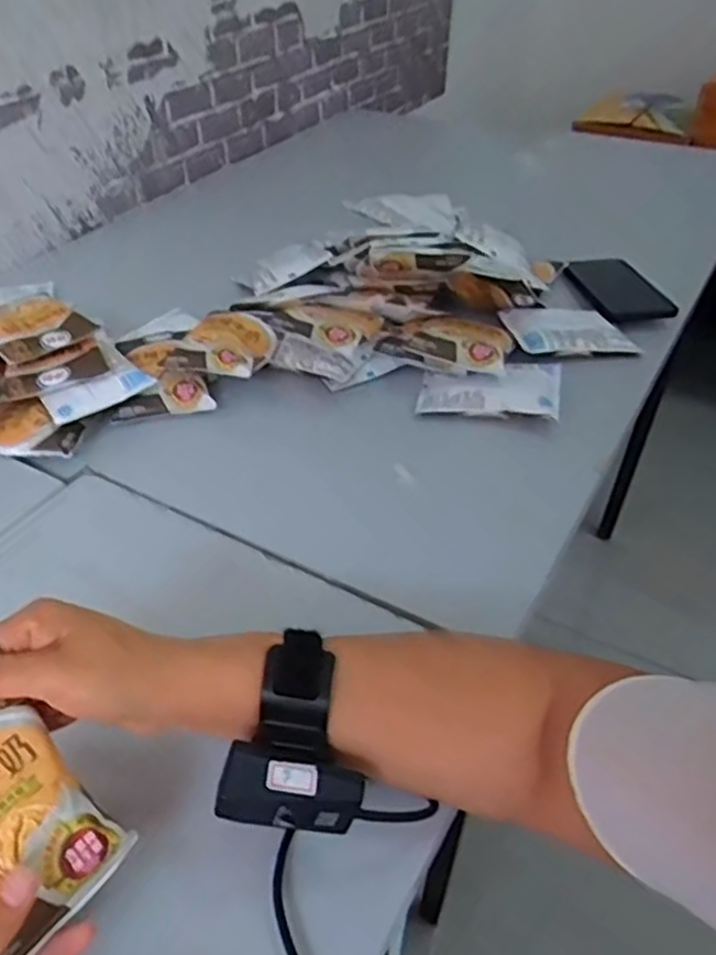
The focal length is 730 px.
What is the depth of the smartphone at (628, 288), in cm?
85.1
